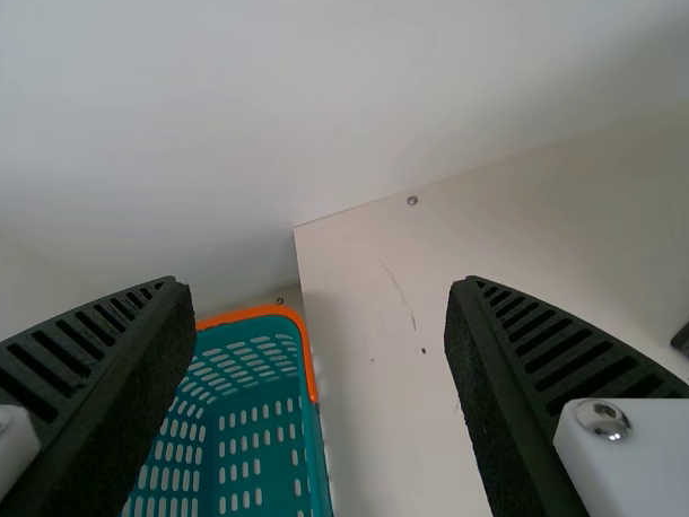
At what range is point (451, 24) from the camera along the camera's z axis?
416 mm

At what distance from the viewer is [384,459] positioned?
0.441 m

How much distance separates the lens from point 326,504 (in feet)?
1.342

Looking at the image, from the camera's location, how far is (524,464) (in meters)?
0.067

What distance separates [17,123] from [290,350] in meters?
0.382

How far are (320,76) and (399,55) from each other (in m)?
0.082

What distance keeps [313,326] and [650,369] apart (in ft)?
1.550

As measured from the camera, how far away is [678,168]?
506 mm

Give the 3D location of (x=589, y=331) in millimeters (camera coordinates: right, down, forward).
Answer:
(50, 15, 89)

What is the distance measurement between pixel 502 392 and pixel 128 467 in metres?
0.072

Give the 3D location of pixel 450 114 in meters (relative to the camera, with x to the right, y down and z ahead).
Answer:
(0.123, -0.167, 0.506)

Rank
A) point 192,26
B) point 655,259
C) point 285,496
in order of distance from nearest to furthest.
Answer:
1. point 192,26
2. point 655,259
3. point 285,496

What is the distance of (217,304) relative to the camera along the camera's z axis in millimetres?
753

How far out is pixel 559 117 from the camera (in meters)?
0.536

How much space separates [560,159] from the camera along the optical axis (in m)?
0.559

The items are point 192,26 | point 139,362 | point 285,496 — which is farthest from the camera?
point 285,496

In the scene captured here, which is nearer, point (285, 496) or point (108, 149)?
point (108, 149)

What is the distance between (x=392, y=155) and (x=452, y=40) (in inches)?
5.96

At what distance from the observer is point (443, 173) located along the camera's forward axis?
58.3 centimetres

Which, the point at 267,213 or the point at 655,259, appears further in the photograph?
the point at 267,213

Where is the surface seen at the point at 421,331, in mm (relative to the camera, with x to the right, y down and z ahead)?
(87, 82, 497)

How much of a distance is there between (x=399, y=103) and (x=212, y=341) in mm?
360
